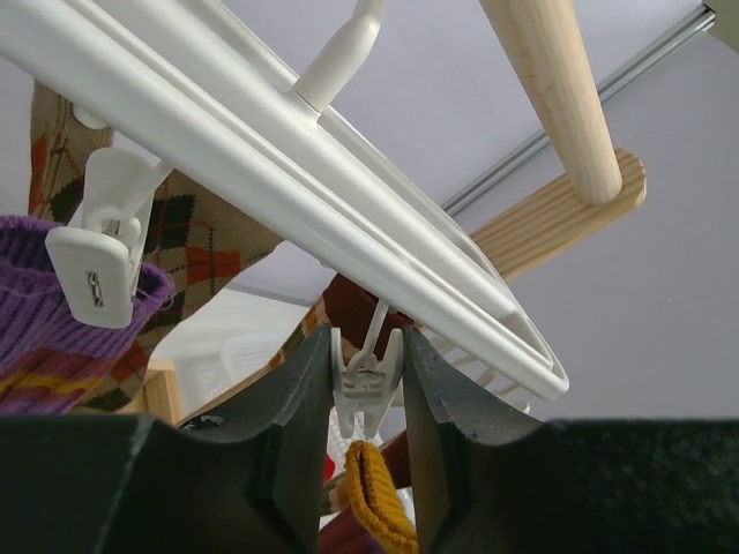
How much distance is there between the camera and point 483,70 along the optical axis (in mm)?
702

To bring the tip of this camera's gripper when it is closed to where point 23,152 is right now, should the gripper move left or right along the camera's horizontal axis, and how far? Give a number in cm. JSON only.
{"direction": "left", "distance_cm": 39.1}

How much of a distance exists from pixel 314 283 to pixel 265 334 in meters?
0.217

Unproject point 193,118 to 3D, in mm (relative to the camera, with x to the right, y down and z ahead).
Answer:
(-35, -33, 88)

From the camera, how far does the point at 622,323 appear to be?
2.503 feet

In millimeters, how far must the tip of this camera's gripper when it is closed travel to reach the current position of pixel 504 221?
229

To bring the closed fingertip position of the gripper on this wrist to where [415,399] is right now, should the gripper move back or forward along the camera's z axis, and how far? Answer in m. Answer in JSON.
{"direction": "back", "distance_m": 0.046}

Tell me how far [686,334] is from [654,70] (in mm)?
520

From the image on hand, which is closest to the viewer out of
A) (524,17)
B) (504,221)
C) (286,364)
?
(286,364)

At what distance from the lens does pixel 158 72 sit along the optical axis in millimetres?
84

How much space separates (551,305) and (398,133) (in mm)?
415

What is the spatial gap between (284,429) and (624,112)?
0.994 metres

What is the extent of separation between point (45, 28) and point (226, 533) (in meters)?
0.081

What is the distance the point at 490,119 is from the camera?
2.659ft

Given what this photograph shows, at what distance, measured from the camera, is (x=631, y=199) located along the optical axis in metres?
0.298

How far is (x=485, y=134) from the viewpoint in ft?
2.748

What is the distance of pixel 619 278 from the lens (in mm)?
783

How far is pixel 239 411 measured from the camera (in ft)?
0.263

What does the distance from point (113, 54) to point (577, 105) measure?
7.41 inches

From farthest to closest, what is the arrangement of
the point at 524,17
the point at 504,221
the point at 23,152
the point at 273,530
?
the point at 23,152, the point at 504,221, the point at 524,17, the point at 273,530

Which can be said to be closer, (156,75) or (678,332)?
(156,75)

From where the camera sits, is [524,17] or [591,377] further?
[591,377]

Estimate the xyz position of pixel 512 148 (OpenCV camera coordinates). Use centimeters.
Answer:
(28.4, -27.6, 91.8)

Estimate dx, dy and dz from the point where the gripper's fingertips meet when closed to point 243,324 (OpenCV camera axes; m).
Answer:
(-0.233, 0.057, 0.673)

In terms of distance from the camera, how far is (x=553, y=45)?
15.9cm

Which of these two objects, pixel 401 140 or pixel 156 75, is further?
pixel 401 140

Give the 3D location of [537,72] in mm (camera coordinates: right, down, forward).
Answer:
(65, -83, 176)
